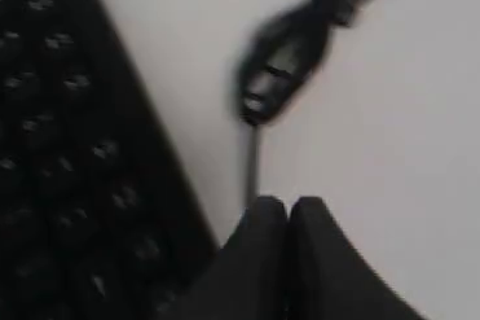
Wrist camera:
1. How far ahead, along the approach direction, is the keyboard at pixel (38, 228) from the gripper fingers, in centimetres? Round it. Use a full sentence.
The approach-axis offset between the TCP and the keyboard at pixel (38, 228) is 10cm.
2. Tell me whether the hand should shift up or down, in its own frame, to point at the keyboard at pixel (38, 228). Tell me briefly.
Shift down.
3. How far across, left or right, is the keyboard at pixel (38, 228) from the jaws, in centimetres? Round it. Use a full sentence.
Laterally, the keyboard at pixel (38, 228) lies away from the gripper tips by 9cm to the left.
